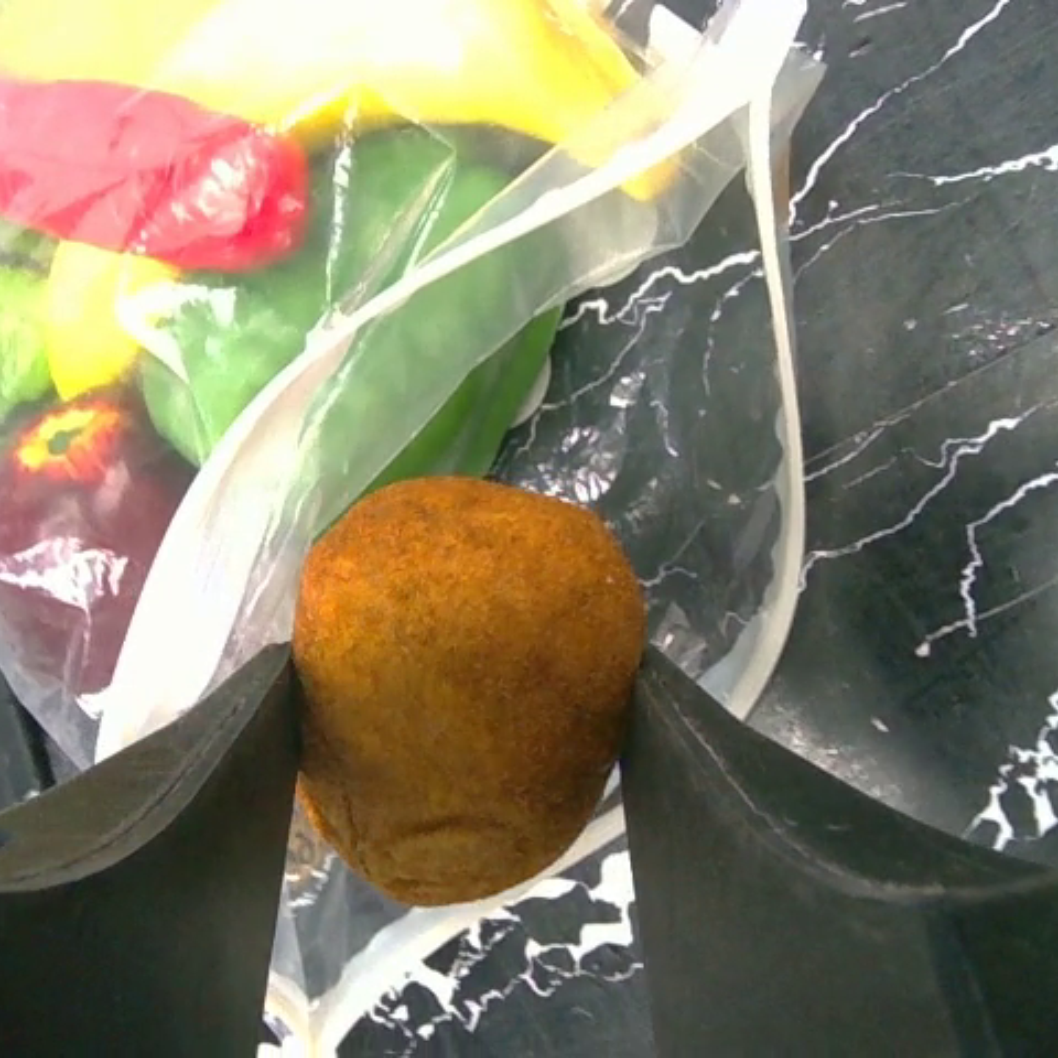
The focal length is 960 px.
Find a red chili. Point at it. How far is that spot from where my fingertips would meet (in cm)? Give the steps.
Where the fingertips would meet: pixel (422, 652), depth ≈ 14.9 cm
Red chili: pixel (104, 164), depth ≈ 18.2 cm
Ahead = object depth - fingertip depth = 18.2 - 14.9 = 3.3 cm
Right of the fingertips ≈ -6.3 cm
Down from the fingertips ≈ -8.9 cm
Total distance = √(ahead² + right² + down²) = √(3.3² + (-6.3)² + (-8.9)²) = 11.4 cm
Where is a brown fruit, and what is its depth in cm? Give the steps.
Position in the image: (468, 605)
Opposite edges: (414, 903), (497, 486)
Span in the image = √((497 - 414)² + (903 - 486)²) = 425 px
Actual span ≈ 5.7 cm
Depth = focal length · actual span / span in the image = 960 · 5.7 / 425 = 12.9 cm
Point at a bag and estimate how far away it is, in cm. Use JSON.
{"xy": [221, 236], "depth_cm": 17.3}
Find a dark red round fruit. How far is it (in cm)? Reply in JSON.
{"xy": [84, 486], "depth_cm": 20.6}
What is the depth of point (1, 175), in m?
0.196
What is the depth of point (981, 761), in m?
0.183
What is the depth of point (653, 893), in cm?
12.0
